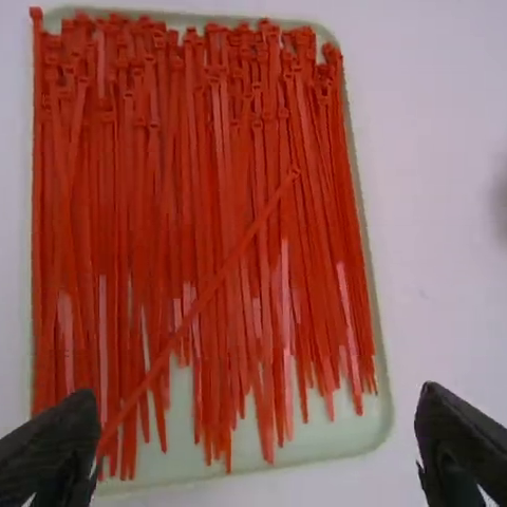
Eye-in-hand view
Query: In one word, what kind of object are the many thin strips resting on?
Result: Tray
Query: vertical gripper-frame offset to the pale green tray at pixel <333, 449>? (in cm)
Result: down: 19.9
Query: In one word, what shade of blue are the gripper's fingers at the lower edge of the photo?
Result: Black
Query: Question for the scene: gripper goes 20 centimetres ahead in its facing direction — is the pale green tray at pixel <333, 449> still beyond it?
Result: no
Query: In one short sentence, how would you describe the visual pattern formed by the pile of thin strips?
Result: The strips form a dense pattern of mostly parallel lines, with one lying diagonally across the others.
